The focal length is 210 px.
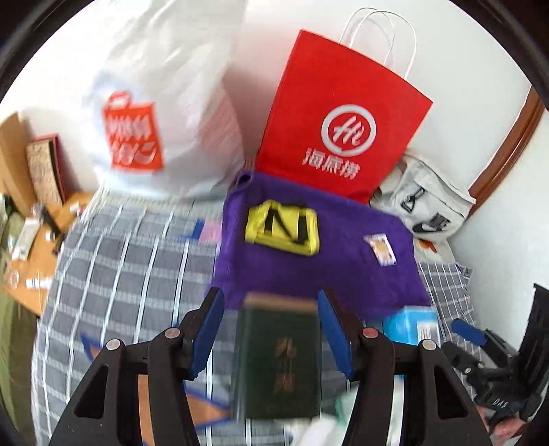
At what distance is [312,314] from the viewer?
19.6 centimetres

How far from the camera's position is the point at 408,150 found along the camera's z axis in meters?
0.321

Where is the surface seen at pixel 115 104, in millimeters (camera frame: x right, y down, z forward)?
(-157, -136, 137)

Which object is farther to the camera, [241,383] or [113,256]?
[113,256]

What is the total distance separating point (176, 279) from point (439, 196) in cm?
51.0

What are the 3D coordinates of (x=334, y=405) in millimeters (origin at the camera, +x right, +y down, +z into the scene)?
(79, 206, 192)

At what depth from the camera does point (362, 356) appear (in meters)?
0.065

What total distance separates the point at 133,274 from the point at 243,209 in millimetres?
170

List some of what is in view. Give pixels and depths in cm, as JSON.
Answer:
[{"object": "red paper bag", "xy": [343, 127], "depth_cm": 25.8}, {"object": "dark green book", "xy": [278, 357], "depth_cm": 16.3}, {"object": "checked bedsheet", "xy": [120, 261], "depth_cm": 21.9}, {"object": "folded purple cloth", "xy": [343, 261], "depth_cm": 31.8}, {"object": "blue pack", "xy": [410, 324], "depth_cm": 22.2}, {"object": "white plastic bag", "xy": [154, 113], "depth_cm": 15.3}]

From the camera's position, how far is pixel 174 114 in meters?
0.161

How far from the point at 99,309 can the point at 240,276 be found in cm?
18.2

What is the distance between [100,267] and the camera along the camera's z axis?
0.665 feet

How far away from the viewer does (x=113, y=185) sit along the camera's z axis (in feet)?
0.846

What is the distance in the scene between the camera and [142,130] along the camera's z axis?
0.166m

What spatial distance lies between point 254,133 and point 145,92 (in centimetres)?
26.1

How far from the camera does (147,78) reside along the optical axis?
0.403ft

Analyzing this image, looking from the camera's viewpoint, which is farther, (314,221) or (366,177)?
(366,177)

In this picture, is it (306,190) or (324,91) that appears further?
(306,190)
